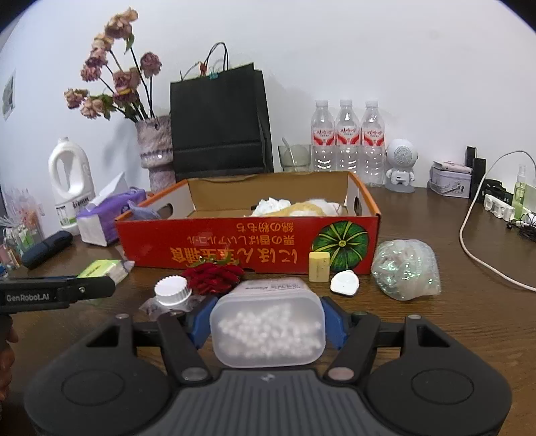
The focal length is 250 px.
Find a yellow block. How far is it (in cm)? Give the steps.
Position in the image: (319, 259)
Edges: (309, 266), (329, 266)
Size in the image = 329 - 309 = 20 px
Physical size ~ 2.1 cm
Distance = focal length * physical size / size in the image = 250 * 2.1 / 20 = 26.2 cm
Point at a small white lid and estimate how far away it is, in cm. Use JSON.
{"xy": [172, 291], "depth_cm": 23.9}
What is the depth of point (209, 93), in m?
0.54
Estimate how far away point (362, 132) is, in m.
0.54
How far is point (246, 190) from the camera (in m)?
0.47
